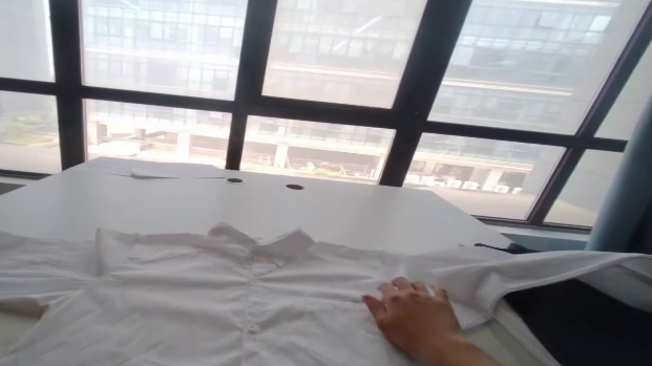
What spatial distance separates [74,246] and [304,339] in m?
0.41

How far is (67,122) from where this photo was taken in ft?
4.70

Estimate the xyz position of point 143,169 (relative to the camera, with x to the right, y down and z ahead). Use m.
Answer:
(-0.593, -0.059, 0.997)

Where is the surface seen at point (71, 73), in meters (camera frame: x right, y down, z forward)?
(-1.132, -0.656, 1.281)

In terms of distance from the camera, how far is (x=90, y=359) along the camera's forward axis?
31.3 cm

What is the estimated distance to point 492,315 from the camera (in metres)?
0.56

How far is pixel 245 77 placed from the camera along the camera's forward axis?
4.728 ft

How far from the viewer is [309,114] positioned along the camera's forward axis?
5.016 feet

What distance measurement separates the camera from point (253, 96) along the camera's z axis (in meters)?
1.46

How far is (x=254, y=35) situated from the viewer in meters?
1.38

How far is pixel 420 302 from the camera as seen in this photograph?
18.11 inches

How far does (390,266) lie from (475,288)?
125 mm

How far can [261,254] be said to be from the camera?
23.16 inches

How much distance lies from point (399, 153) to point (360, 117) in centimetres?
33.8

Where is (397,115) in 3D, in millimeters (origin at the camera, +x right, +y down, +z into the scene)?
(312, -419, 1642)

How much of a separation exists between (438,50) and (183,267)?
1599 mm
